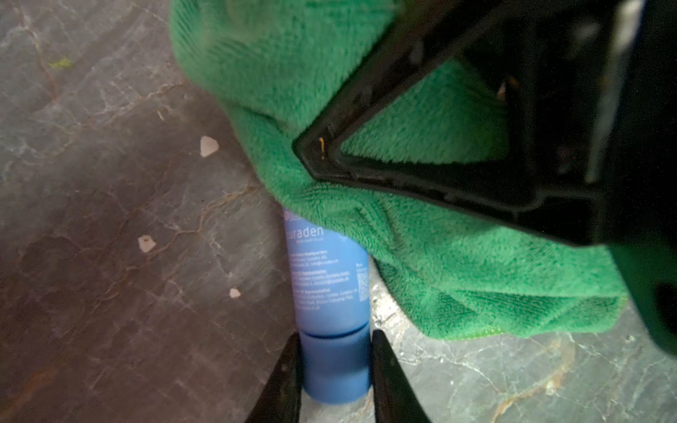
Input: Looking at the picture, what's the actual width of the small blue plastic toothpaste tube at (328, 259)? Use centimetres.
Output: 2.7 centimetres
